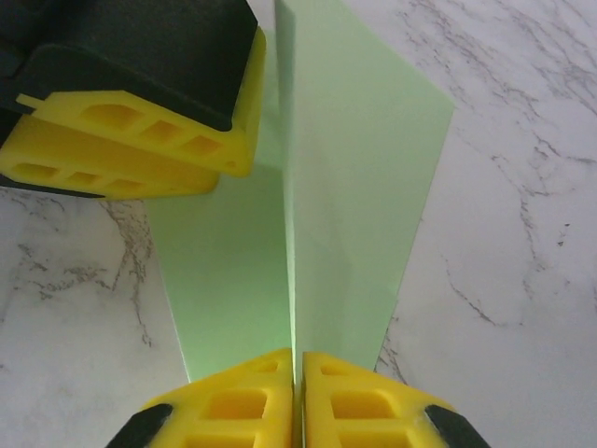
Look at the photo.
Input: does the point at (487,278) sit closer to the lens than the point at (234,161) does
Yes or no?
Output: No.
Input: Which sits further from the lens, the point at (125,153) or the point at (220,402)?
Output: point at (125,153)
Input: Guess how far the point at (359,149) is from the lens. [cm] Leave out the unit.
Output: 14.8
